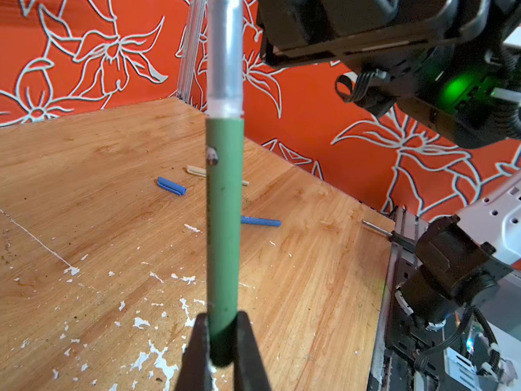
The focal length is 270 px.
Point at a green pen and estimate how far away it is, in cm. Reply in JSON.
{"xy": [220, 115], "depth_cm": 8.2}
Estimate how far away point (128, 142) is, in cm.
59.3
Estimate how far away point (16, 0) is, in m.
0.48
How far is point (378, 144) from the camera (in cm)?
66.3
